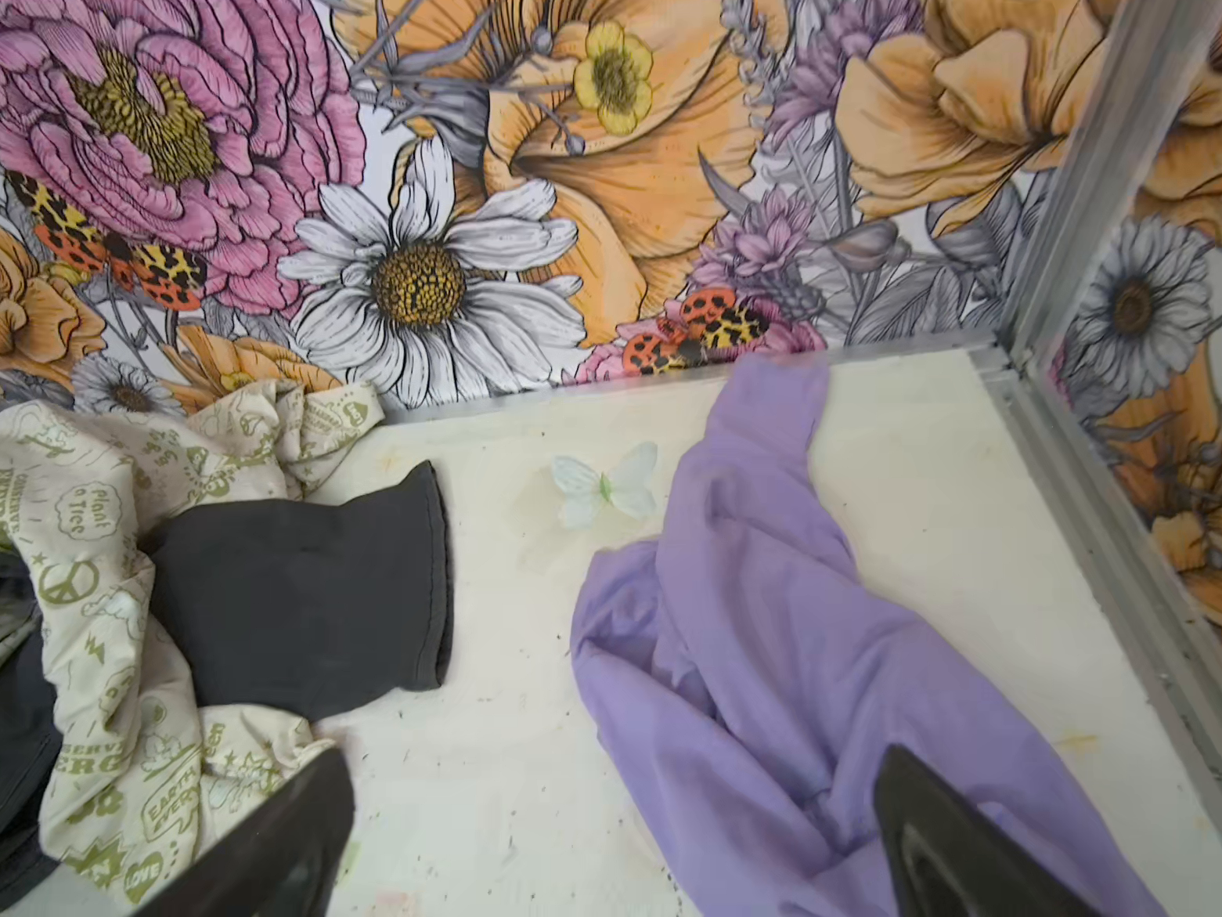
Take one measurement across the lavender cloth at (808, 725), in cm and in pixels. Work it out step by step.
Physical size ≈ 19.2 cm
Opposite edges: (647, 825), (944, 641)
Apparent size = √((944 - 647)² + (825 - 641)²) = 349 px
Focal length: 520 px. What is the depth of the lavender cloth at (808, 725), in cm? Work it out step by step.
Distance = focal length × physical size / apparent size = 520 × 19.2 / 349 = 28.6 cm
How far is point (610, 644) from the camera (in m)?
0.375
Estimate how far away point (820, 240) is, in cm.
46.3
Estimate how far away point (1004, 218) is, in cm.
44.1
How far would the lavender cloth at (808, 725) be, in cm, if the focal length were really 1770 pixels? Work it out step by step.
Distance = focal length × physical size / apparent size = 1770 × 19.2 / 349 = 97.4 cm
